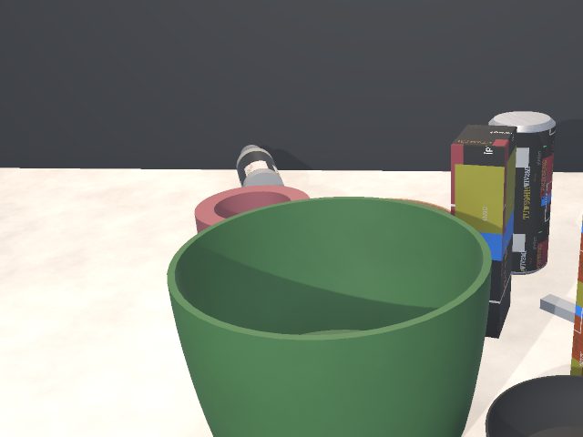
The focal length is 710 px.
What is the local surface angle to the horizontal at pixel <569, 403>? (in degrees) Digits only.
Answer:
55
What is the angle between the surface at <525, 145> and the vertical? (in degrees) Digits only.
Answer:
0
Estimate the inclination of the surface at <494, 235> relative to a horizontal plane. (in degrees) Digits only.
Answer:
90
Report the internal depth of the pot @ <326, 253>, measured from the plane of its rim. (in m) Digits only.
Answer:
0.104
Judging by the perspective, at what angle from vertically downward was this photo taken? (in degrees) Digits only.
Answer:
68
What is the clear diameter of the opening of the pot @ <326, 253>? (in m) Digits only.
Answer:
0.185
